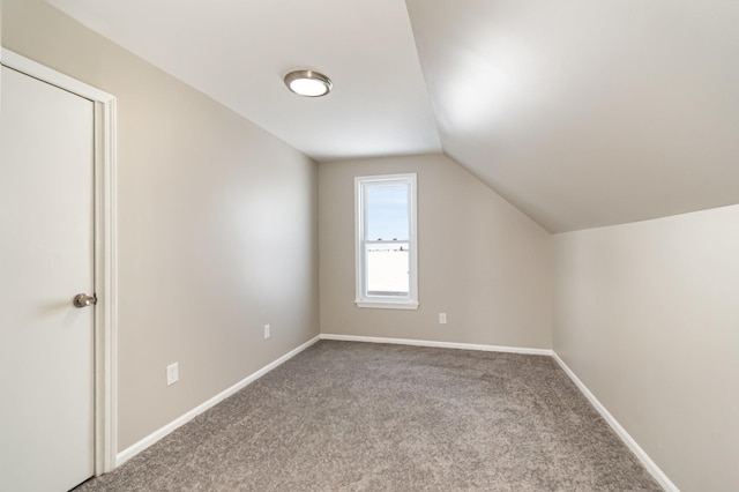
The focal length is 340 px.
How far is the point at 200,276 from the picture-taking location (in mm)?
2418

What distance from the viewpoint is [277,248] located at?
11.2 feet

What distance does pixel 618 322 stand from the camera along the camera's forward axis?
2.12 meters

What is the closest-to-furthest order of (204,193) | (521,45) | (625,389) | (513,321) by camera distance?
(521,45) < (625,389) < (204,193) < (513,321)

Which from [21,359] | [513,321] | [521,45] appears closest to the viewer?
[521,45]

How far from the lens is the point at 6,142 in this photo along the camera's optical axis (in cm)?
142

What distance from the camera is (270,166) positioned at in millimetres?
3285

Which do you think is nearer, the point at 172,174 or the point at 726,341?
the point at 726,341

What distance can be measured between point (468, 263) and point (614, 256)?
1.77 metres

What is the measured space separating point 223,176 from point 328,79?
43.4 inches

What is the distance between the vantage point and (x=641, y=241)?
1.86m

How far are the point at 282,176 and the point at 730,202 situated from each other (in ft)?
10.5

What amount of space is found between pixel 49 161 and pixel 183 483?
1647 mm

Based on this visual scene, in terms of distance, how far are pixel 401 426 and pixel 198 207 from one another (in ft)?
6.59

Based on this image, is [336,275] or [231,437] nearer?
[231,437]

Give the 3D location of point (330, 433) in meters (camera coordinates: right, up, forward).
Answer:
(-0.24, -1.17, 2.15)

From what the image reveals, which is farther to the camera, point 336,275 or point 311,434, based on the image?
point 336,275

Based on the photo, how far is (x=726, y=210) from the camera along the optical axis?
4.08ft

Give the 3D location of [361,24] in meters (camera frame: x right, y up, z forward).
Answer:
(-0.04, 1.09, 1.69)

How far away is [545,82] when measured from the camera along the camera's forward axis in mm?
1272

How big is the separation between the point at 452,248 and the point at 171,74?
3034 mm

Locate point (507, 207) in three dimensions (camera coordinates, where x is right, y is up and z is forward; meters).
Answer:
(1.51, 0.42, 3.78)

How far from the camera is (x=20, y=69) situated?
1.44m
